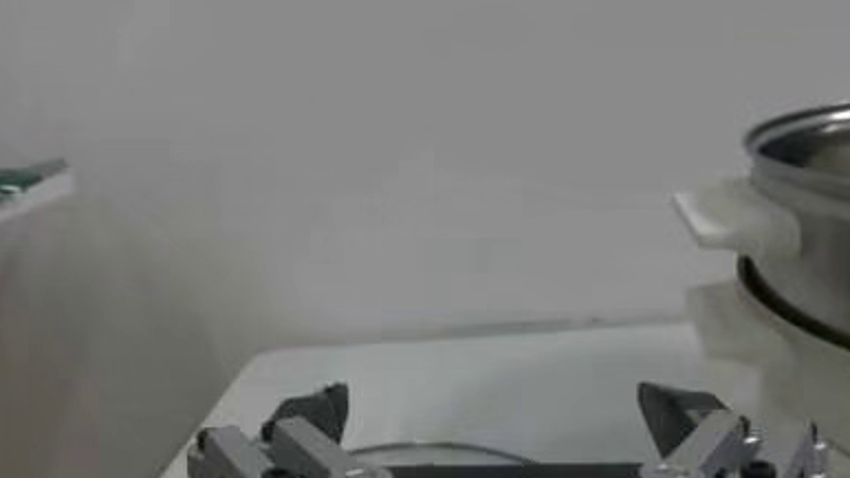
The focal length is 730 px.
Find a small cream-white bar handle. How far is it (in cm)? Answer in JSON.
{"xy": [738, 221], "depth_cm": 33.6}
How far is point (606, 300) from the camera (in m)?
0.704
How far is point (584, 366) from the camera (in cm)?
62.8
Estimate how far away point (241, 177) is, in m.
0.696
